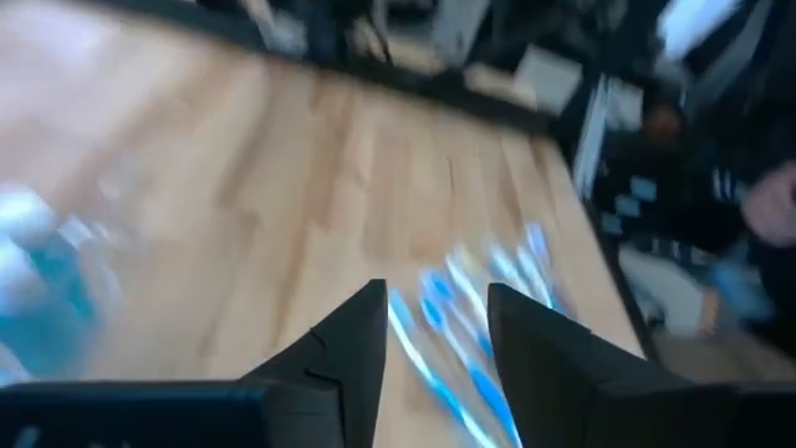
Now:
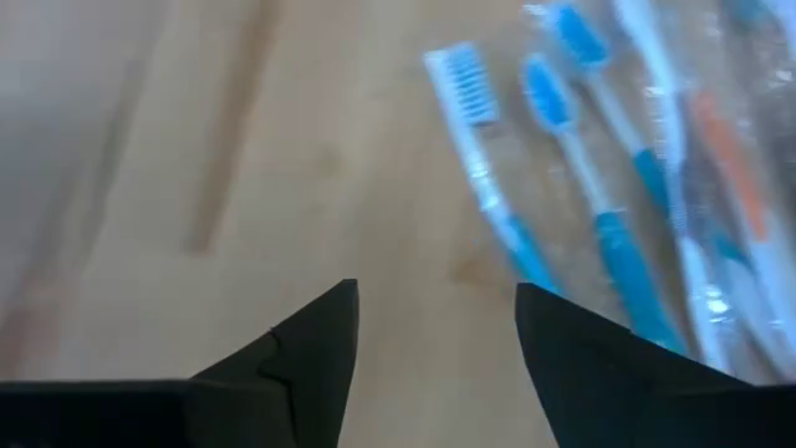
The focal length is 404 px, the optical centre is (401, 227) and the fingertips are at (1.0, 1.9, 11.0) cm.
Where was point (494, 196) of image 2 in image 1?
[420, 360]
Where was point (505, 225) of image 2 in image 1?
[429, 374]
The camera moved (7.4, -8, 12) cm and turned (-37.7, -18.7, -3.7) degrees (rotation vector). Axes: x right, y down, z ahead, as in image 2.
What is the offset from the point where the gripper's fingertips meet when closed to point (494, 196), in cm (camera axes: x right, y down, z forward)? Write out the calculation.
Same point in image 1: (420, 360)
Lens distortion: small
With the camera's turn undone = (420, 360) rotated by (37.7, 18.7, 3.7) degrees = (565, 87)
Parallax in y = 87 − 196 = -109 px
Pixels from centre = 87 − 227 = -140 px
Depth = (focal length × move down − pixels from centre × move ahead) ÷ parallax = (404 × (-8) − (-140) × 12) ÷ (-109) = (-3232 − (-1680)) ÷ (-109) = -1552 ÷ (-109) = 14.2 cm
Right of the camera = (x − centre x) × depth ÷ focal length = (494 − 401) × 14.2 ÷ 404 = 3.3 cm
Down from the camera = (y − centre y) × depth ÷ focal length = (196 − 227) × 14.2 ÷ 404 = -1.1 cm
From the fingertips = (right, down, depth) − fingertips = (3.3, -1.1, 14.2) − (1.0, 1.9, 11.0) = (2.3, -3.0, 3.2) cm
Is that point where the fingertips would close? no
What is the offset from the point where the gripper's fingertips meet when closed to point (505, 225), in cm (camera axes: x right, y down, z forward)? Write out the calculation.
Same point in image 1: (429, 374)
Lens distortion: small
With the camera's turn undone = (429, 374) rotated by (37.7, 18.7, 3.7) degrees = (572, 103)
Parallax in y = 103 − 225 = -122 px
Pixels from centre = 103 − 227 = -124 px
Depth = (focal length × move down − pixels from centre × move ahead) ÷ parallax = (404 × (-8) − (-124) × 12) ÷ (-122) = (-3232 − (-1488)) ÷ (-122) = -1744 ÷ (-122) = 14.3 cm
Right of the camera = (x − centre x) × depth ÷ focal length = (505 − 401) × 14.3 ÷ 404 = 3.7 cm
Down from the camera = (y − centre y) × depth ÷ focal length = (225 − 227) × 14.3 ÷ 404 = -0.1 cm
From the fingertips = (right, down, depth) − fingertips = (3.7, -0.1, 14.3) − (1.0, 1.9, 11.0) = (2.7, -2.0, 3.3) cm
Is that point where the fingertips would close? no
